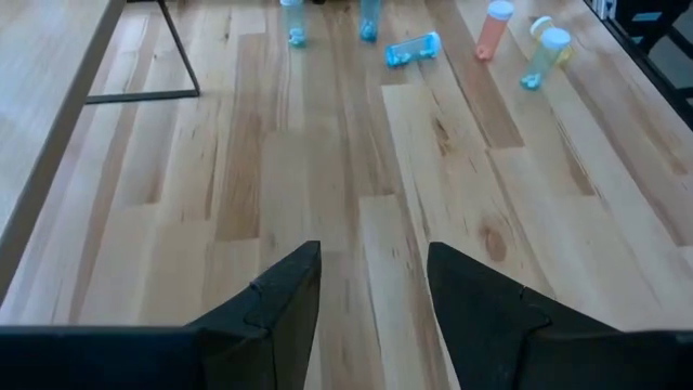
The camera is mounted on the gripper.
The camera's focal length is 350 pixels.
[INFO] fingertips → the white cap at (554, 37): 0.355 m
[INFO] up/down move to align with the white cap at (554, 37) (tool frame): Up 0.088 m
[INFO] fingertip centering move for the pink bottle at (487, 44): Right 0.150 m; up 0.084 m
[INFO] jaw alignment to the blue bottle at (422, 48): Right 0.076 m; up 0.081 m
